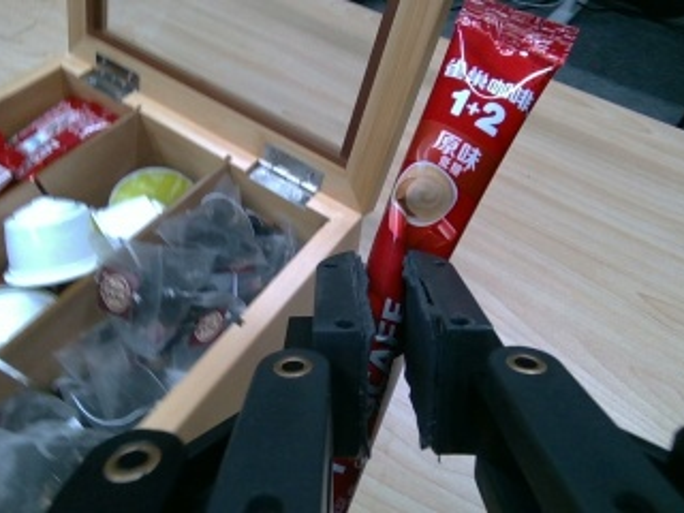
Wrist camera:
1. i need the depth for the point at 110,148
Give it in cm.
26.3 centimetres
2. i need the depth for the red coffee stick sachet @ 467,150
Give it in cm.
9.2 centimetres
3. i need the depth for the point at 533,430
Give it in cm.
5.6 centimetres
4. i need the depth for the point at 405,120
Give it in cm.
21.1 centimetres
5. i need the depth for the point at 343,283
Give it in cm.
9.1 centimetres
